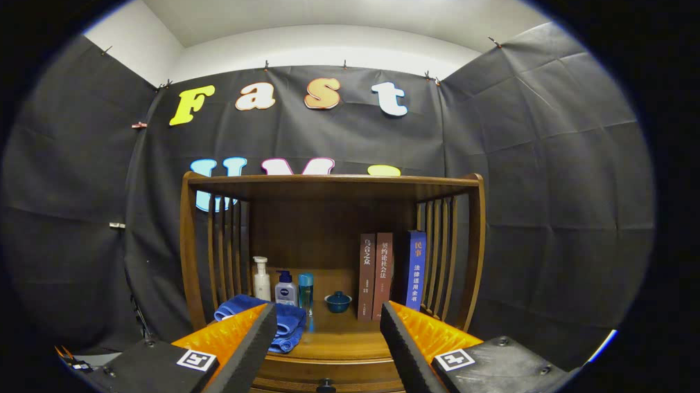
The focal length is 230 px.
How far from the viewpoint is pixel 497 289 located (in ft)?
2.48

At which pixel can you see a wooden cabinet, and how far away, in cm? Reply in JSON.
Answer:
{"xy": [331, 261], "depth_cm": 68.5}

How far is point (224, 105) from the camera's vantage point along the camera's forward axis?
1.06 meters

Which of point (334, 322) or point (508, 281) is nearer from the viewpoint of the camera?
point (334, 322)

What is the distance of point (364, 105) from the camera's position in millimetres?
1171

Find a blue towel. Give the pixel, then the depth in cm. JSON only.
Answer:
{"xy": [286, 317], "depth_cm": 40.1}

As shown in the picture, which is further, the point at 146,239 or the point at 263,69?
the point at 263,69

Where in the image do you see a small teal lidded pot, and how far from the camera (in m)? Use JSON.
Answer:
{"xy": [338, 301], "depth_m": 0.554}

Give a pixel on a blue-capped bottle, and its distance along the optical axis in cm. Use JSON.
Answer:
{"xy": [285, 289], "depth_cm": 55.7}

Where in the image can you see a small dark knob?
(326, 387)

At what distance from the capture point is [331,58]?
1269 millimetres

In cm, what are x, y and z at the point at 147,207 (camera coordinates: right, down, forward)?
(-110.6, 3.5, 87.6)

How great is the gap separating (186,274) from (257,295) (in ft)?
0.92

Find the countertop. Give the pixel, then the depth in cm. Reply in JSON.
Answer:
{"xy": [338, 344], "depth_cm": 37.9}

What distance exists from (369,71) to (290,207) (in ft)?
3.81

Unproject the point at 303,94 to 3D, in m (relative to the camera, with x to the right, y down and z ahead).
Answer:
(-0.246, -0.667, 1.140)

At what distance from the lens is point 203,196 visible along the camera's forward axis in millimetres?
930

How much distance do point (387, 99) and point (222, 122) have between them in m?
0.93

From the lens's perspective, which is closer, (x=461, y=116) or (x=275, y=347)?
(x=275, y=347)

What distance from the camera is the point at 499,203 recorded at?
85.6cm

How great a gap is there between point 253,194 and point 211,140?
2.587ft

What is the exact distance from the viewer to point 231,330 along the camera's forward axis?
0.09 m

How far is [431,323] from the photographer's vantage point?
0.10 m
